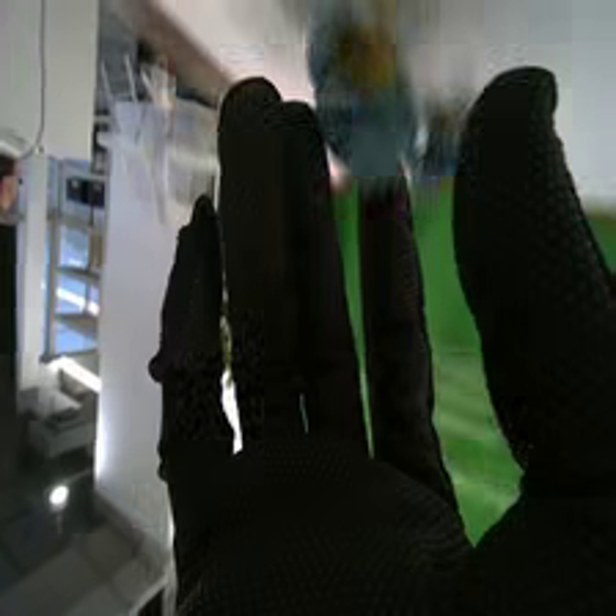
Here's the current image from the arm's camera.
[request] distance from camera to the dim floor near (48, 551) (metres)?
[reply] Estimated at 2.90 metres.
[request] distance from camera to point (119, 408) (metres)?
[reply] Estimated at 3.07 metres.
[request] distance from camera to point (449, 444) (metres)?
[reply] Estimated at 1.08 metres.
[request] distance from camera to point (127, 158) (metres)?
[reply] Estimated at 2.86 metres.
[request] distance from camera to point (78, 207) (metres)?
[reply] Estimated at 3.94 metres.
